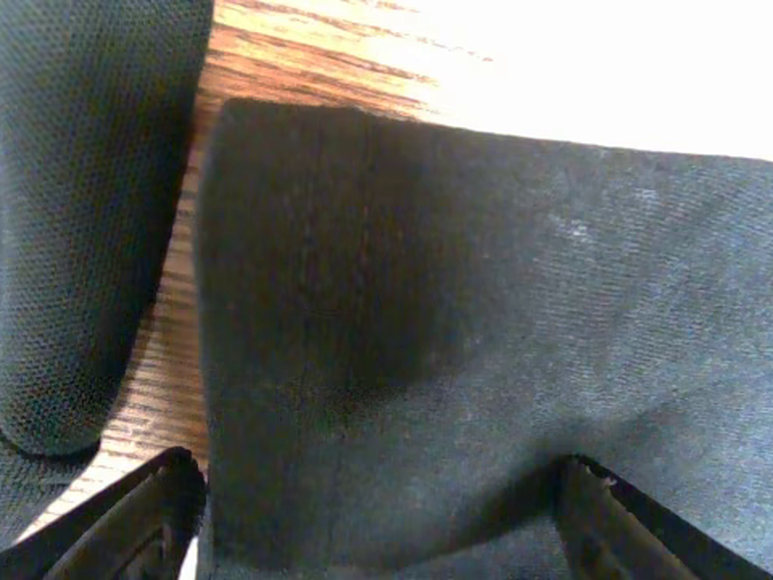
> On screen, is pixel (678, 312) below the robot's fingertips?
No.
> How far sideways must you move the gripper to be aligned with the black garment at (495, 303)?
Right: 21 millimeters.
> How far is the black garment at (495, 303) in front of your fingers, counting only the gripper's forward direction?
11 millimeters.
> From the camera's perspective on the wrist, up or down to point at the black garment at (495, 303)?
Up.
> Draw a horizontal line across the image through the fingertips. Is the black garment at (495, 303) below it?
No.
